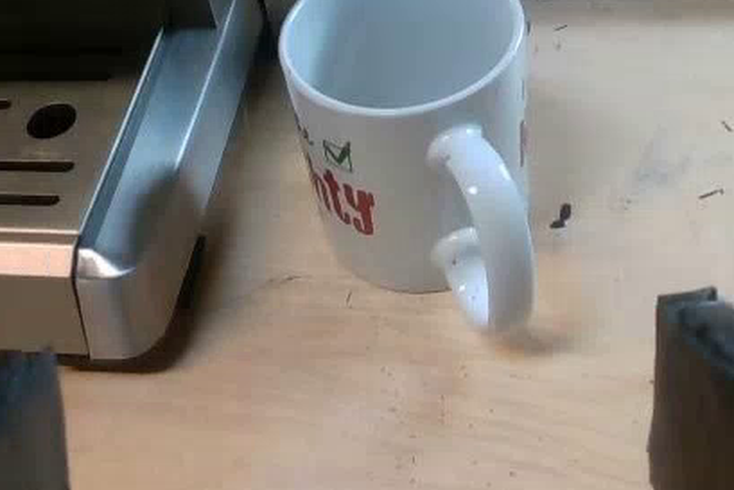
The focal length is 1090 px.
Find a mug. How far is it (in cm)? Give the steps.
Location: (402, 47)
Endpoints: (302, 147), (526, 139)
Size in the image = √((526 − 302)² + (147 − 139)²) = 224 px
True size ≈ 7.7 cm
Distance = focal length × true size / size in the image = 1090 × 7.7 / 224 = 37.5 cm
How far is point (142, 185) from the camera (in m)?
0.387
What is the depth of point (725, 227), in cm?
40.0
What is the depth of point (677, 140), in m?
0.433
